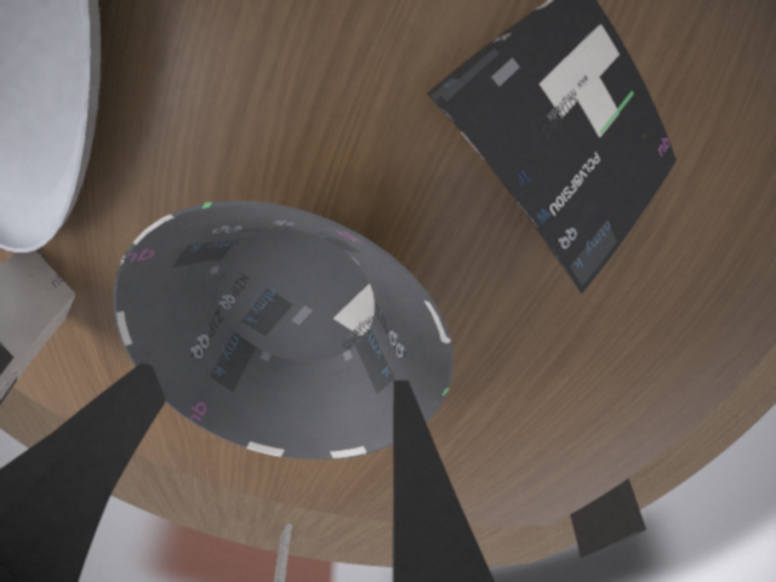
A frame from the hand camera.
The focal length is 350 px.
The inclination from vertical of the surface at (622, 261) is 90°.
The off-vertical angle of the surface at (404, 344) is 33°.
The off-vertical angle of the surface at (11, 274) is 0°.
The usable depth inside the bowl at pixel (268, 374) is 4.6 cm.
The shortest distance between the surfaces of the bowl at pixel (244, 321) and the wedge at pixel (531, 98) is 4.3 cm.
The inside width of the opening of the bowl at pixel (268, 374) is 14.1 cm.
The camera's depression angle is 54°.
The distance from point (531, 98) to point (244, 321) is 16.7 cm.
